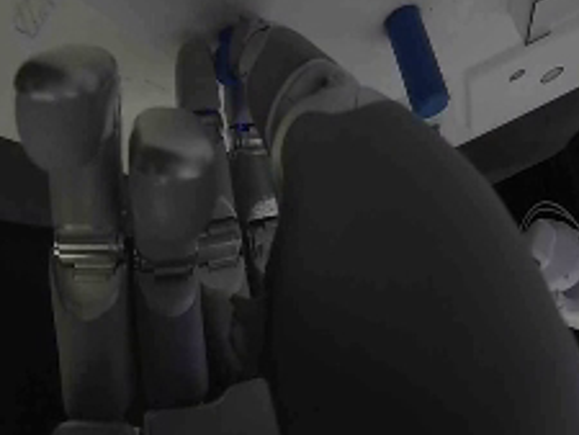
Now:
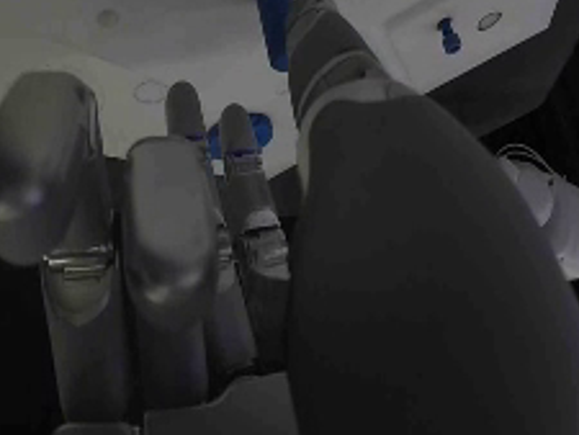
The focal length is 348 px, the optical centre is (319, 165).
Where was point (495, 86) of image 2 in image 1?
[530, 132]
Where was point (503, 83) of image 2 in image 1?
[537, 130]
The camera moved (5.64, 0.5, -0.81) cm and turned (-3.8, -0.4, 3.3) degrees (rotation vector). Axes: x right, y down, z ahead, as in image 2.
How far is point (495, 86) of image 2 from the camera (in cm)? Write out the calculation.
Same point in image 1: (530, 132)
Lens distortion: too large to triangulate
Estimated depth ≈ 45.0 cm
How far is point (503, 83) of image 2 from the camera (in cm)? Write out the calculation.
Same point in image 1: (537, 130)
Lens distortion: too large to triangulate
Estimated depth ≈ 45.3 cm
